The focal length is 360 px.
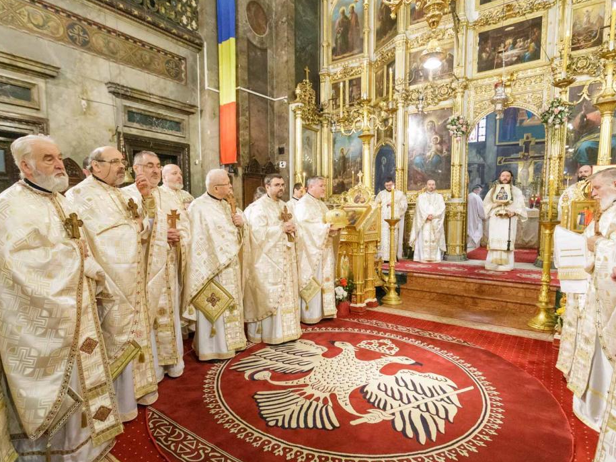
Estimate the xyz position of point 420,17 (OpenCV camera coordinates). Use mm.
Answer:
(3563, -6764, 11660)

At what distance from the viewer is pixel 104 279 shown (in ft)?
8.59

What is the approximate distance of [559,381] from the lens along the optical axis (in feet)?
12.3

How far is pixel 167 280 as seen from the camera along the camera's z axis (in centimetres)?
363

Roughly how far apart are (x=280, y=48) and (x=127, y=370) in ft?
40.7

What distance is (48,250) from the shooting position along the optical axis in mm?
2281

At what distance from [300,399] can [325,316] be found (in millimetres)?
2607

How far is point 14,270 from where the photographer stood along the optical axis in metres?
2.14

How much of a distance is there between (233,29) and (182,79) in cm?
217

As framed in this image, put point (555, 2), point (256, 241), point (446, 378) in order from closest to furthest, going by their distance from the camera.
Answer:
point (446, 378) → point (256, 241) → point (555, 2)

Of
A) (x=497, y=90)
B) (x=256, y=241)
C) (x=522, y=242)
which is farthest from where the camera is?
(x=522, y=242)

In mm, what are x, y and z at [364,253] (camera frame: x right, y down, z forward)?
(1084, 451, 6982)

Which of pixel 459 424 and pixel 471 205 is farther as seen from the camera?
pixel 471 205

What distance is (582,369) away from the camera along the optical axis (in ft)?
9.99

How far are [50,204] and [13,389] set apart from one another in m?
1.19

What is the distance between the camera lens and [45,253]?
227 centimetres

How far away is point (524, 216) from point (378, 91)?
23.7ft

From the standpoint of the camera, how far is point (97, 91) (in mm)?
8701

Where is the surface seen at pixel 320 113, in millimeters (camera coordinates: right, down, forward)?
(467, -4498, 13953)

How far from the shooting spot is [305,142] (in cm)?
1354

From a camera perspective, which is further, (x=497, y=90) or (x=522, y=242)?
(x=522, y=242)

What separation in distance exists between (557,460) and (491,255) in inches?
273

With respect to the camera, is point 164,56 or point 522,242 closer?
point 164,56
